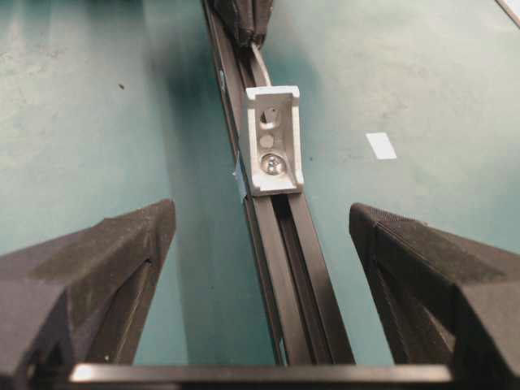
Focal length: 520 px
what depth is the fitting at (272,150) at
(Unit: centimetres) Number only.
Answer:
19.4
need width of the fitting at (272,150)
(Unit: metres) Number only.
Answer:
0.022
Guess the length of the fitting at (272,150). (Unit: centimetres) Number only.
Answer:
3.7
